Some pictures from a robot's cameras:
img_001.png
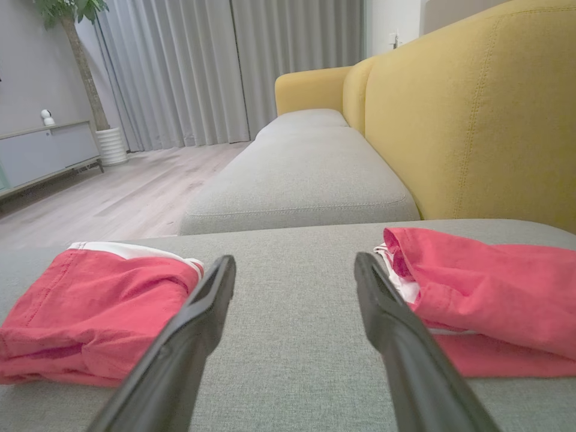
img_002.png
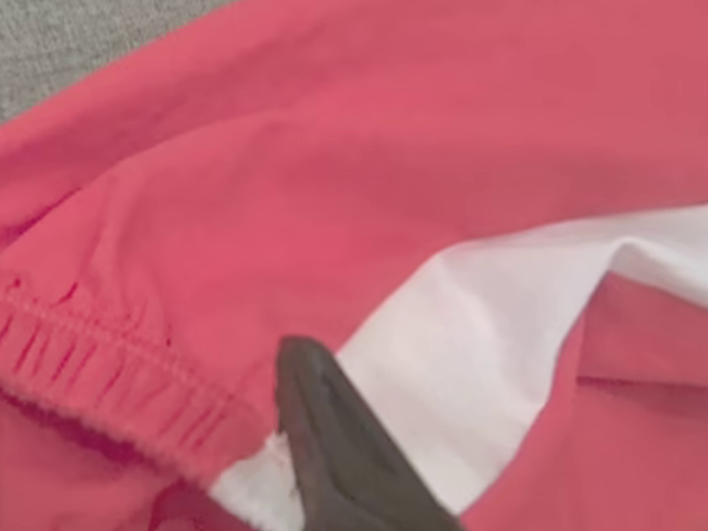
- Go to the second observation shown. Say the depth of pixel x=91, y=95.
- around 136 mm
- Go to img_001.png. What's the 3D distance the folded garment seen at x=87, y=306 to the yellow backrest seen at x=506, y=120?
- around 631 mm
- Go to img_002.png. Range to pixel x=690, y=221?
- around 174 mm
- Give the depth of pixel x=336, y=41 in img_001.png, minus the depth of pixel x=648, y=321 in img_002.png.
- 3257 mm
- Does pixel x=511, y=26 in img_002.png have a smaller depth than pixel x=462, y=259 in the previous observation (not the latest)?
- yes
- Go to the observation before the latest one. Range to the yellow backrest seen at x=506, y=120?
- around 483 mm
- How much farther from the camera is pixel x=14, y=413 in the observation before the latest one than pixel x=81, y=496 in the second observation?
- 90 mm
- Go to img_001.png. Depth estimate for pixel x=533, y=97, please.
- around 463 mm
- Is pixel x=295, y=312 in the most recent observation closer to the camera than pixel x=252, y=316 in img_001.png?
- yes
